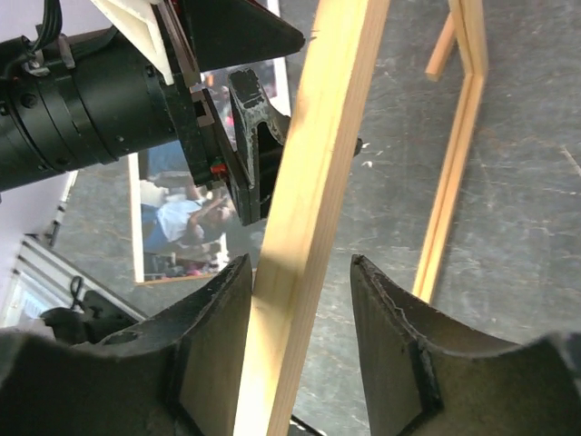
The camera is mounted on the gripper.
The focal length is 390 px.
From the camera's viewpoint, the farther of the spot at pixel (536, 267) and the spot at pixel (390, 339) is the spot at pixel (536, 267).
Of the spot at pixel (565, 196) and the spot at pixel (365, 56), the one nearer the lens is the spot at pixel (365, 56).
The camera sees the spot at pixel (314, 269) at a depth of 143 millimeters.
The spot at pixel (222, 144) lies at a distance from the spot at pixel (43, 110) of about 75 millimeters.
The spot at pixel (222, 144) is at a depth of 196 millimeters.
